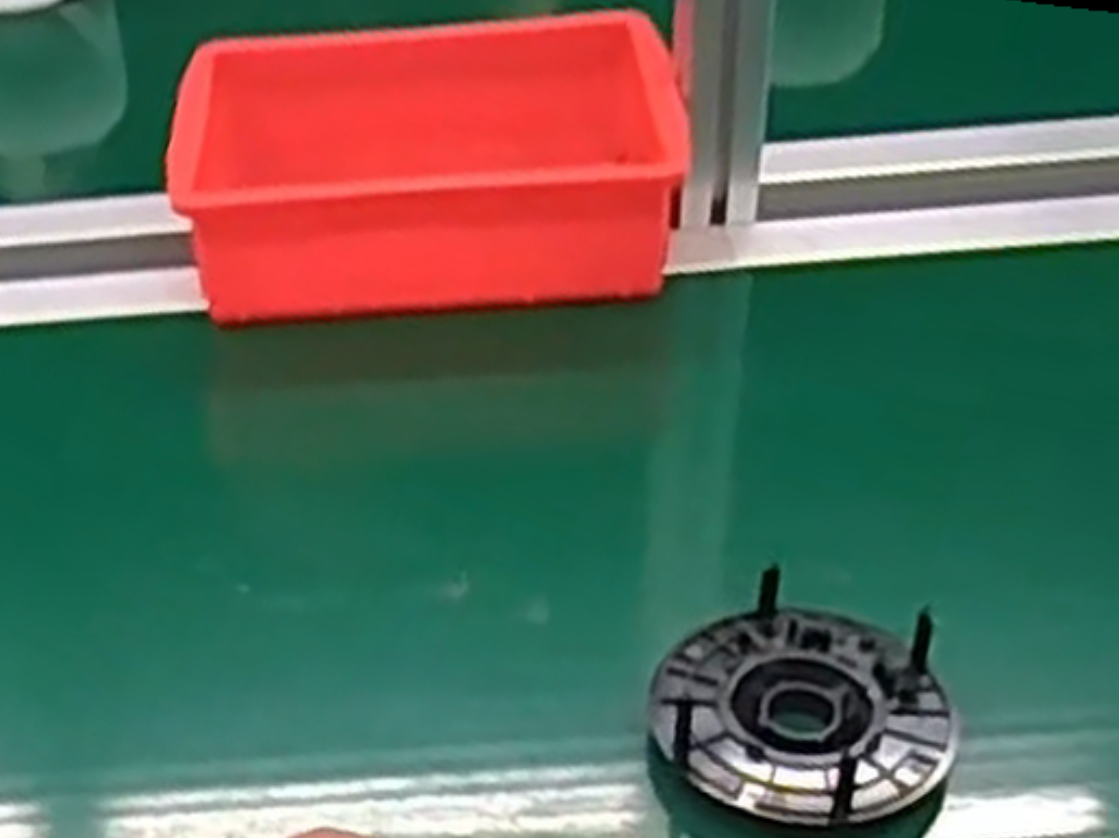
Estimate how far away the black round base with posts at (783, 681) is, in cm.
61.4
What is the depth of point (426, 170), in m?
0.835
